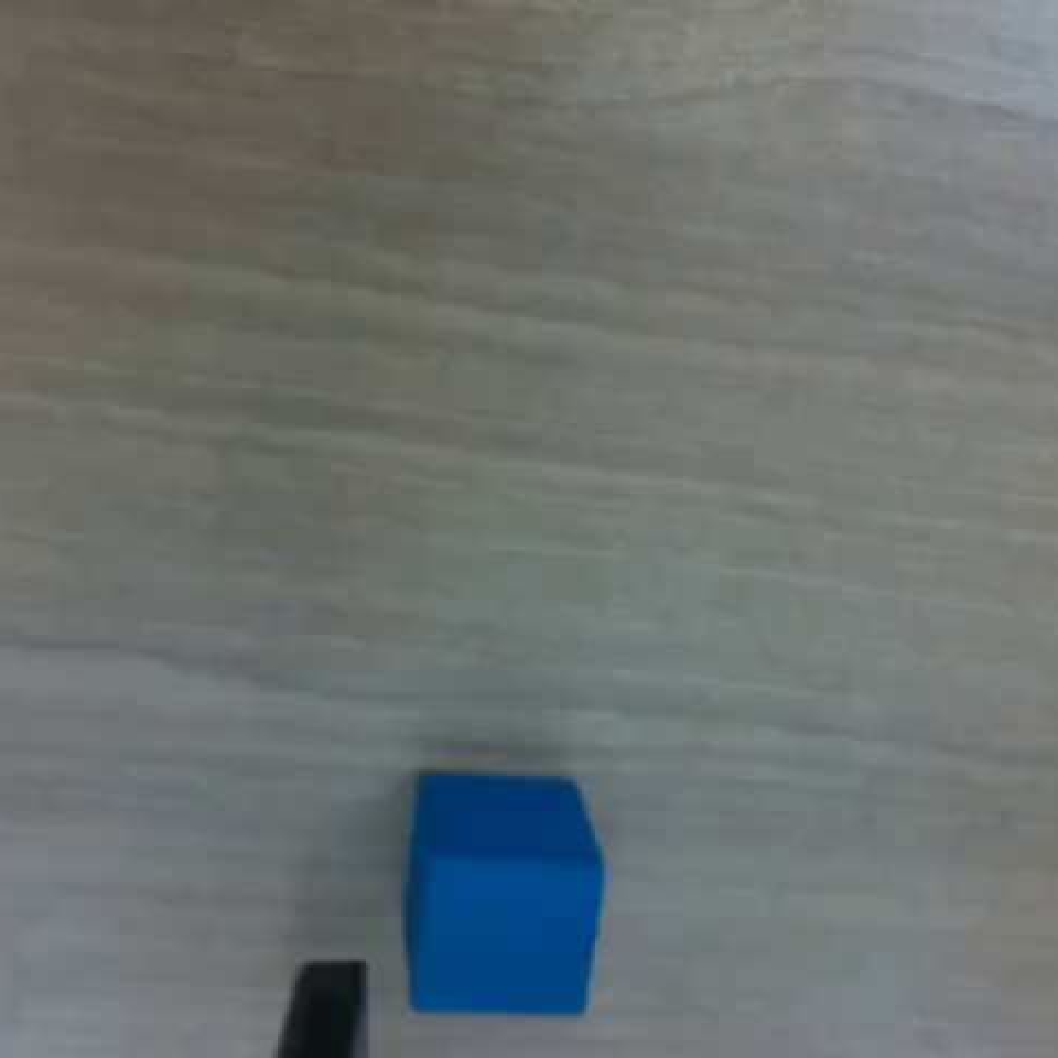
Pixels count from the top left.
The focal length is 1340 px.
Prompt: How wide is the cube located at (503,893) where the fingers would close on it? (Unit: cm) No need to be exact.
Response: 3

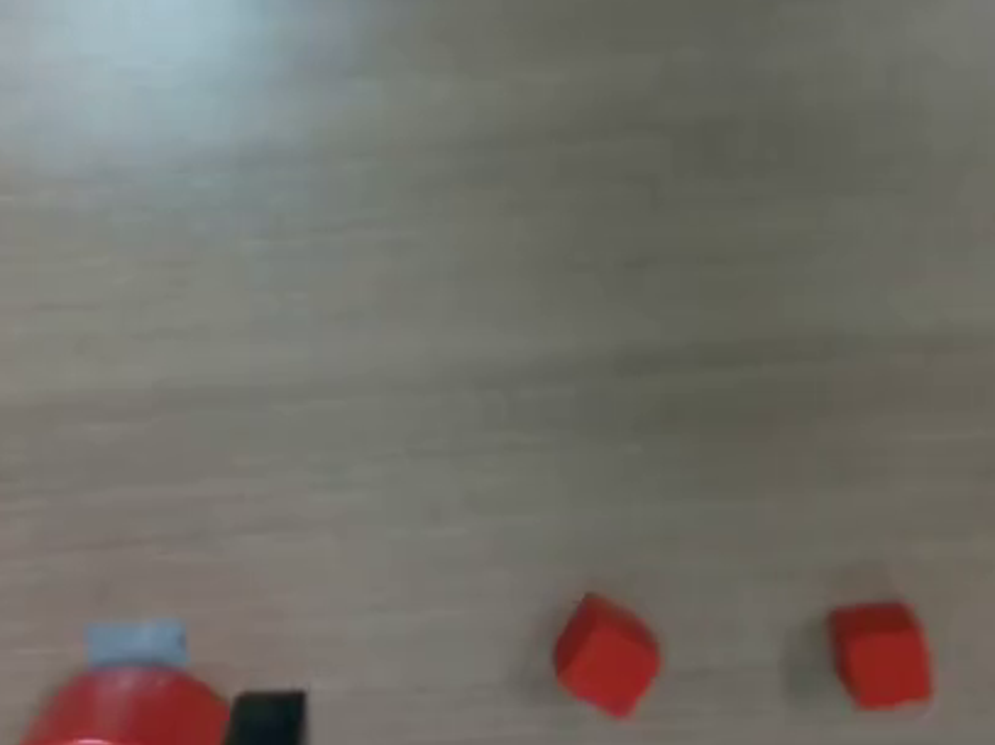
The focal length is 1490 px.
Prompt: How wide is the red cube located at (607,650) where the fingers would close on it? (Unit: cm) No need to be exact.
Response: 3

